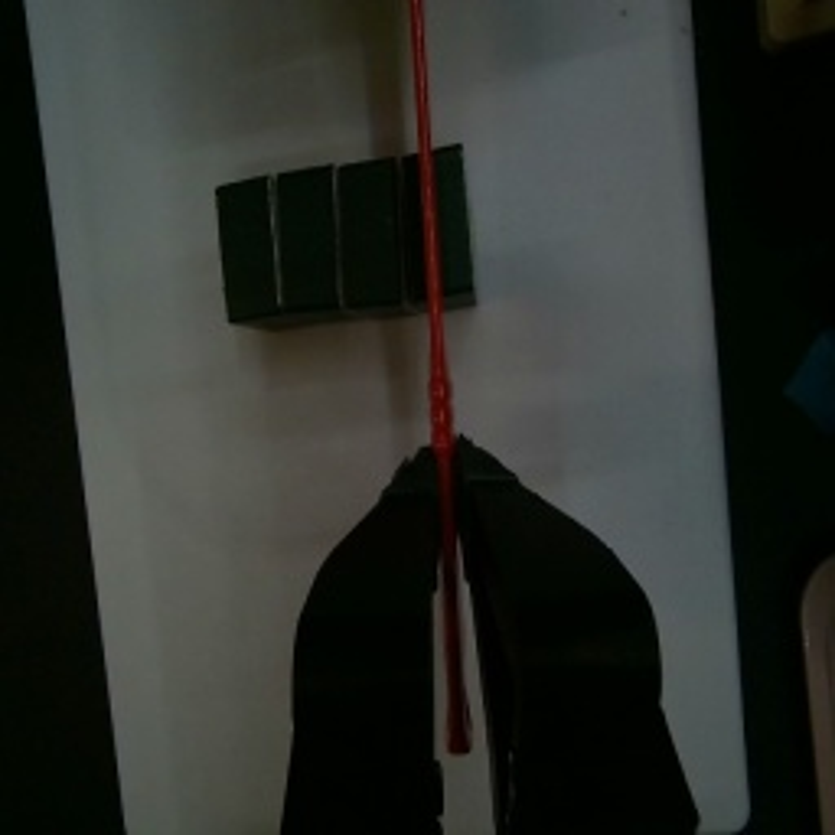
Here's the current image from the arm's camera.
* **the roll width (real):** 2.2 cm
